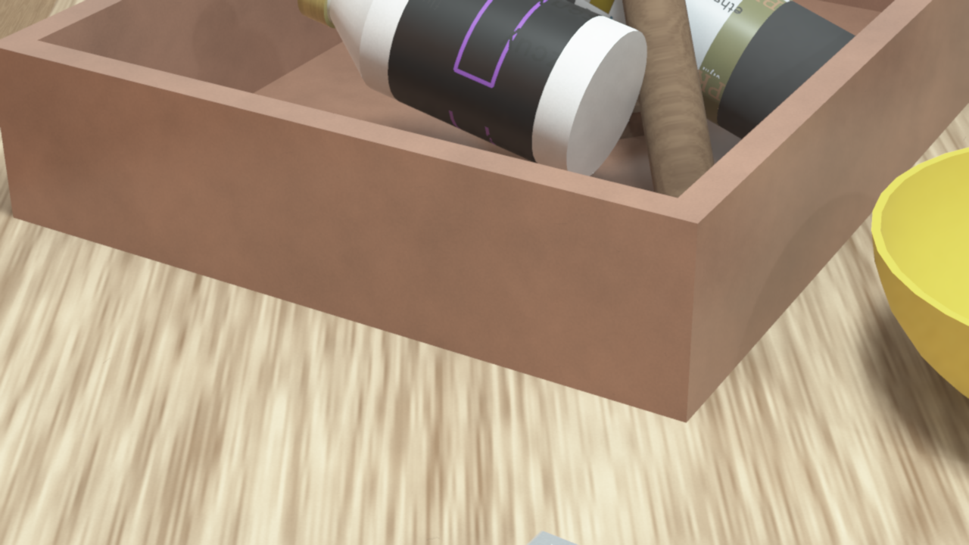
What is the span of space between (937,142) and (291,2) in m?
0.301

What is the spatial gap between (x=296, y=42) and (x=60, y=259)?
0.200 metres

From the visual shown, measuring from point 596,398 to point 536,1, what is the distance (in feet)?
0.527

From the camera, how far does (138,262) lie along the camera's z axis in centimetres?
71.8

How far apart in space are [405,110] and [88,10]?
15.5cm

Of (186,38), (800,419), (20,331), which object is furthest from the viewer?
(186,38)

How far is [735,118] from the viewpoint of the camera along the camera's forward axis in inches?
29.87

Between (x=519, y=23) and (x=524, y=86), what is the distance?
25 mm

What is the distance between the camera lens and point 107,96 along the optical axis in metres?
0.693

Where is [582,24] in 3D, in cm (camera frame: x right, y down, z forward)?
(3.6, -9.2, 68.9)

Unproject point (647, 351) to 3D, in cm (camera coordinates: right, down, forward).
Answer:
(5.4, 2.6, 61.3)

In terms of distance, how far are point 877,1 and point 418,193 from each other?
391 millimetres

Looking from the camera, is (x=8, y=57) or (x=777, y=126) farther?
(x=8, y=57)

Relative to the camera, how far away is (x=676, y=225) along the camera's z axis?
0.586 m

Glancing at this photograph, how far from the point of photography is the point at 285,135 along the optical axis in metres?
0.655

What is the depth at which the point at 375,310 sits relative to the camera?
669 mm

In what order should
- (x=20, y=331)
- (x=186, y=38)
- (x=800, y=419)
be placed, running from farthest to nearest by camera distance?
(x=186, y=38), (x=20, y=331), (x=800, y=419)

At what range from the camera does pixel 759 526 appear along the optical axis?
22.35 inches

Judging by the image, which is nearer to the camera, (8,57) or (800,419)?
(800,419)

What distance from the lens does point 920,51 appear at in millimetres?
756

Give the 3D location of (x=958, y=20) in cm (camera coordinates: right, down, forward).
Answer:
(20.3, -10.8, 79.5)

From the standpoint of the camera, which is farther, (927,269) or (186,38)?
(186,38)

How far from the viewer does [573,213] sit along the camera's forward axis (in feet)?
1.984
